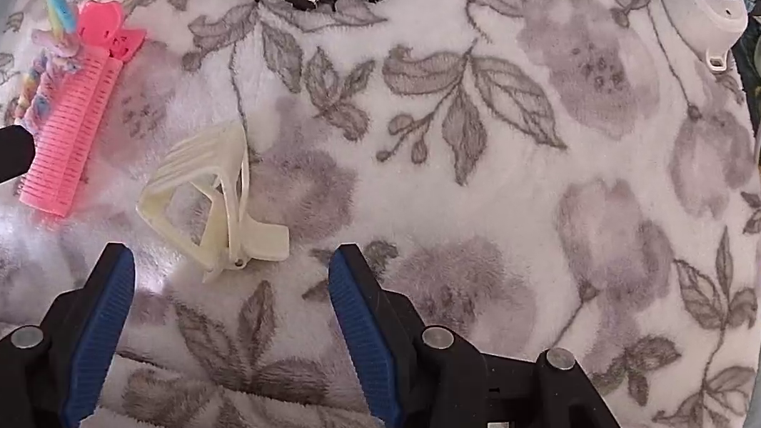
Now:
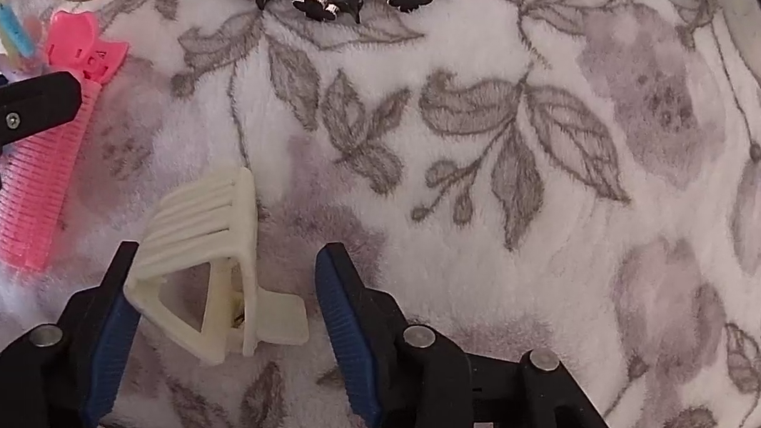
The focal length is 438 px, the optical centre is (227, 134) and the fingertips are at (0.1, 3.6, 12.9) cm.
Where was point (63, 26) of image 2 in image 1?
[93, 12]
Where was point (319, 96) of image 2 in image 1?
[302, 67]
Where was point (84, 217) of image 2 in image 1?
[106, 171]
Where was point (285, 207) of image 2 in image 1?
[275, 153]
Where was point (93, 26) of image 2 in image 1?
[118, 13]
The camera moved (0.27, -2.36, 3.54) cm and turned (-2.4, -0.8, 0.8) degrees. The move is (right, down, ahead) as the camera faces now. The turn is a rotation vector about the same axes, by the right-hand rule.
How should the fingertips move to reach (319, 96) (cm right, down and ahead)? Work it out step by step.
Match in image 1: (302, 67)
Lens distortion: small
With the camera's turn undone = (302, 67) rotated by (2.4, 0.8, -0.8) degrees = (308, 47)
Disparity in y = 47 − 96 = -49 px
Pixels from centre = 47 − 134 = -87 px
Depth = (focal length × move down − pixels from centre × move ahead) ÷ disparity = (438 × (-2.36) − (-87) × 3.54) ÷ (-49) = (-1033.68 − (-307.98)) ÷ (-49) = -725.7 ÷ (-49) = 14.8 cm
Right of the camera = (x − centre x) × depth ÷ focal length = (319 − 227) × 14.8 ÷ 438 = 3.1 cm
Down from the camera = (y − centre y) × depth ÷ focal length = (96 − 134) × 14.8 ÷ 438 = -1.3 cm
From the fingertips = (right, down, depth) − fingertips = (3.1, -1.3, 14.8) − (0.1, 3.6, 12.9) = (3.0, -4.9, 1.9) cm
Between the fingers? no
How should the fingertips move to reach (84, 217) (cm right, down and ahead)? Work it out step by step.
Match in image 1: (106, 171)
Lens distortion: small
With the camera's turn undone = (106, 171) rotated by (2.4, 0.8, -0.8) degrees = (113, 154)
Disparity in y = 154 − 217 = -63 px
Pixels from centre = 154 − 134 = 20 px
Depth = (focal length × move down − pixels from centre × move ahead) ÷ disparity = (438 × (-2.36) − 20 × 3.54) ÷ (-63) = (-1033.68 − 70.8) ÷ (-63) = -1104.48 ÷ (-63) = 17.5 cm
Right of the camera ≈ -6.0 cm
Down from the camera ≈ 3.5 cm
From the fingertips = (right, down, depth) − fingertips = (-6.0, 3.5, 17.5) − (0.1, 3.6, 12.9) = (-6.1, -0.1, 4.6) cm
Between the fingers? no
